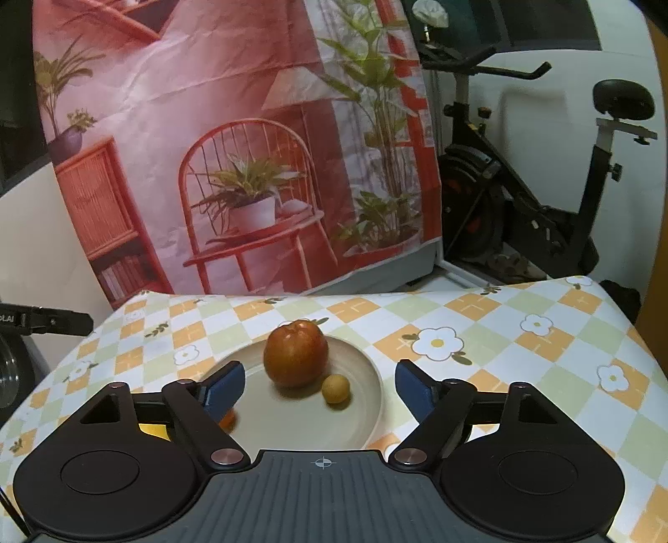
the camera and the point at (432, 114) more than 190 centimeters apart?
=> nope
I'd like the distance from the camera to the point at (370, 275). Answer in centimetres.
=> about 116.3 centimeters
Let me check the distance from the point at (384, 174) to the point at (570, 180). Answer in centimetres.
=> about 75.7 centimeters
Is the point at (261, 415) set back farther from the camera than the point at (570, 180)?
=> nope
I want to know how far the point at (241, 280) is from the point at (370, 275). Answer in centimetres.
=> about 47.9 centimeters
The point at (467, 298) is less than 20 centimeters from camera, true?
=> nope
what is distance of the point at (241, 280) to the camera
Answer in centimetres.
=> about 95.6 centimeters
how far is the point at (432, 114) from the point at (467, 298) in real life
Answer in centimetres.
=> about 101.5 centimeters
